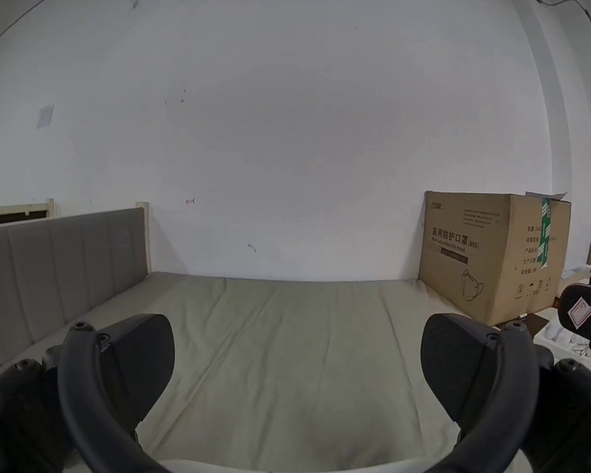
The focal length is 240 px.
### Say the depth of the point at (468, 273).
Somewhere near 85.4 cm.

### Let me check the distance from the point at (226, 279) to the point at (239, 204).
Roughly 39.2 cm in a straight line.

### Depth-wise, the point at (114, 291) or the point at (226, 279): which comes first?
The point at (114, 291) is closer.

